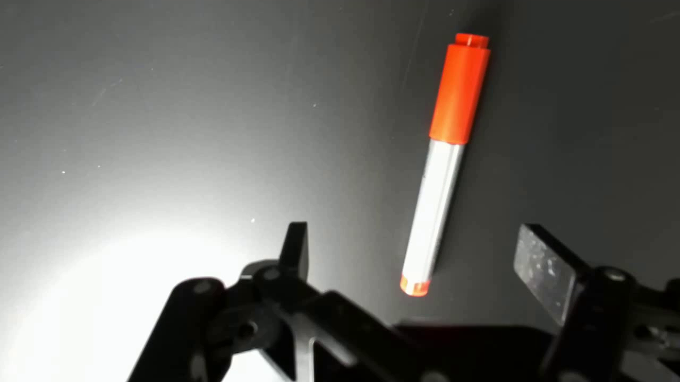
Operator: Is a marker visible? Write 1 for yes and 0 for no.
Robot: 1
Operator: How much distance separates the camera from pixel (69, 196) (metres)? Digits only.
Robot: 0.229
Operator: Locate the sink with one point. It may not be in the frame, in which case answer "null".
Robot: null
